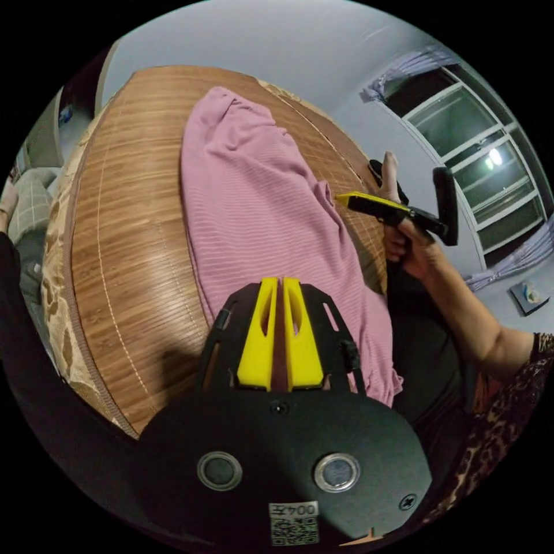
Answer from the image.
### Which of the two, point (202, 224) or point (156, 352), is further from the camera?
point (202, 224)

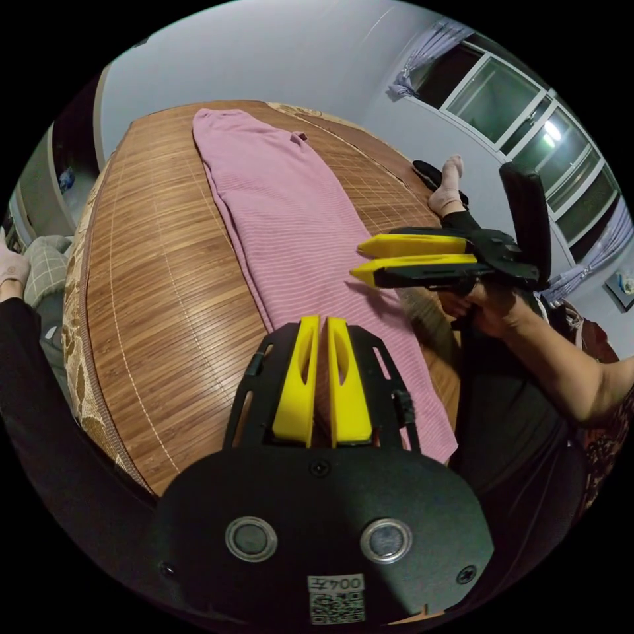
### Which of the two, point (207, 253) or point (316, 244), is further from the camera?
point (316, 244)

